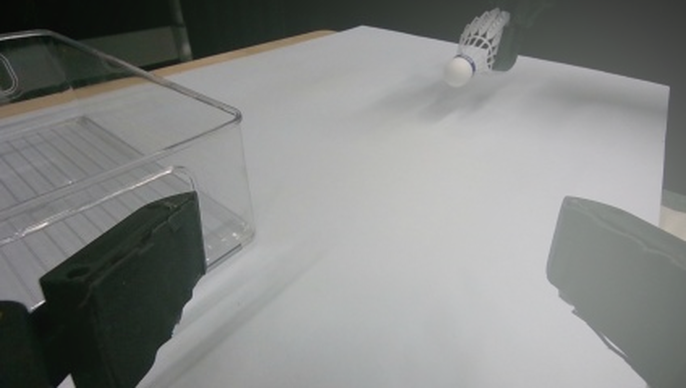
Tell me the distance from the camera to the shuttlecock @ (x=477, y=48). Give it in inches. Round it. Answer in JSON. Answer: {"estimate_in": 13}
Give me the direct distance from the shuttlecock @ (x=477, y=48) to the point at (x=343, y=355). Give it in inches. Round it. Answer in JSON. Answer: {"estimate_in": 12}
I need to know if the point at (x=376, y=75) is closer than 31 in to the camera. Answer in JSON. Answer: {"estimate": true}
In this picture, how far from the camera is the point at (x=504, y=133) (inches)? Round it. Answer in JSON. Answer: {"estimate_in": 13}
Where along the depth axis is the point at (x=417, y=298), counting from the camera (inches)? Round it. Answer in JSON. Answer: {"estimate_in": 7}
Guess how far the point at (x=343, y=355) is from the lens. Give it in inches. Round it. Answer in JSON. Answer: {"estimate_in": 6}
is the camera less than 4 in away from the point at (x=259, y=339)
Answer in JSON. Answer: {"estimate": false}
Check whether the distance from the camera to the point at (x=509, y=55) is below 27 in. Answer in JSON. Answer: {"estimate": true}
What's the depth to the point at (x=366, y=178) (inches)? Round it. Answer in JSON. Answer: {"estimate_in": 11}
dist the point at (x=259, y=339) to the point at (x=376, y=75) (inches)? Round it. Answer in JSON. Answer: {"estimate_in": 15}
